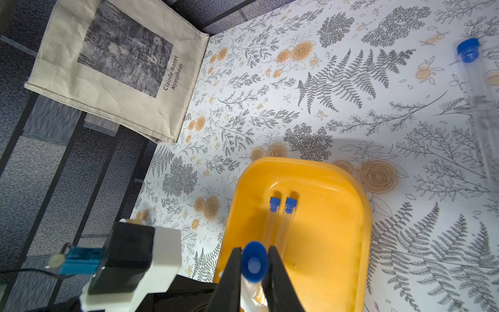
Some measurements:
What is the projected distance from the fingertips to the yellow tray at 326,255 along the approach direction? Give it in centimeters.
8.2 centimeters.
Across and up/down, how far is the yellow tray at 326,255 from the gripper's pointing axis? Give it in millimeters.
Right 91 millimeters and down 110 millimeters.
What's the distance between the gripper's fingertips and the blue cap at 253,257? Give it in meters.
0.012 meters.
